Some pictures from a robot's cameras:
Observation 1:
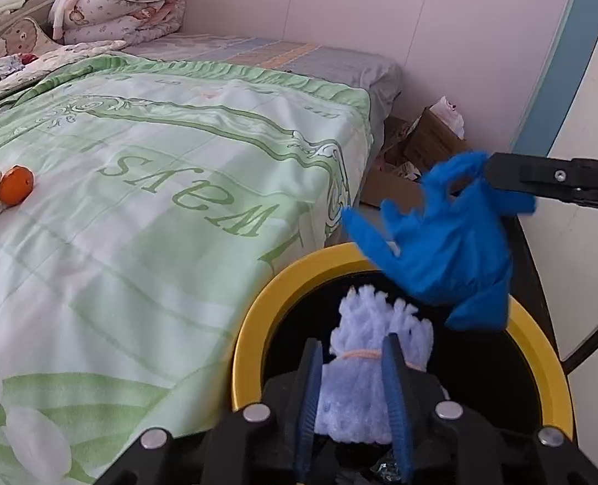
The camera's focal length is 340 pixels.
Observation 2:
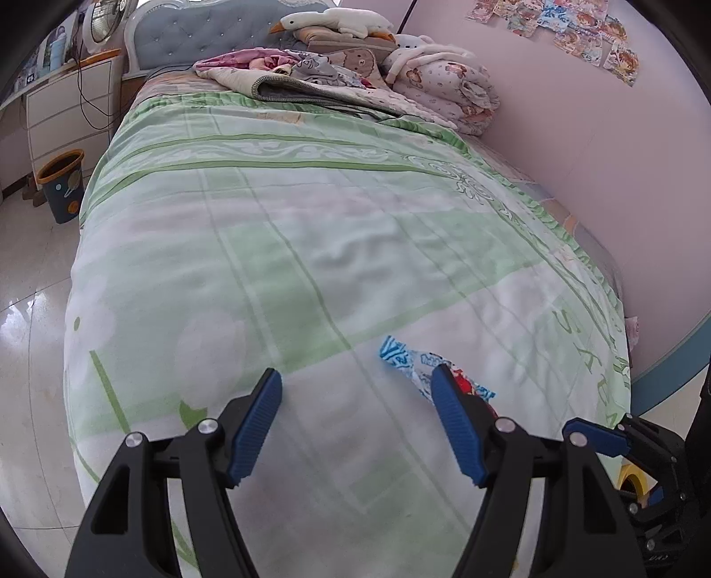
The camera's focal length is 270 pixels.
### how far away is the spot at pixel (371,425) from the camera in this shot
roughly 12.7 centimeters

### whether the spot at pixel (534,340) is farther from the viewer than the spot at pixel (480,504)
yep

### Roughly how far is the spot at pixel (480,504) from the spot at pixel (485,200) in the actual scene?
roughly 50.1 centimeters

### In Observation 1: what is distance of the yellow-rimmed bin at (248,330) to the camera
roughly 22.0 centimeters

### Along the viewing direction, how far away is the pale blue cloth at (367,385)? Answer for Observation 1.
roughly 11.8 centimeters

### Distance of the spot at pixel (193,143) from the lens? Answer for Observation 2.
roughly 24.9 centimeters

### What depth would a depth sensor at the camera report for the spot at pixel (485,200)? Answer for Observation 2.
roughly 46.0 centimeters

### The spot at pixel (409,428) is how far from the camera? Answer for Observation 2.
roughly 13.3 centimeters

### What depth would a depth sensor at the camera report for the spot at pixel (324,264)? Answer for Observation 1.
roughly 28.3 centimeters

